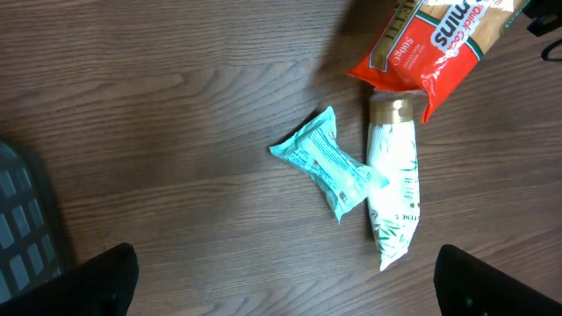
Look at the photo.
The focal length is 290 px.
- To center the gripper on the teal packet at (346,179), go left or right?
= right
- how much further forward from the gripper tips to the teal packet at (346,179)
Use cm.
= 21.4
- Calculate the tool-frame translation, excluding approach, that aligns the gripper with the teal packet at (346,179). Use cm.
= 7.4 to the right, 9.4 down
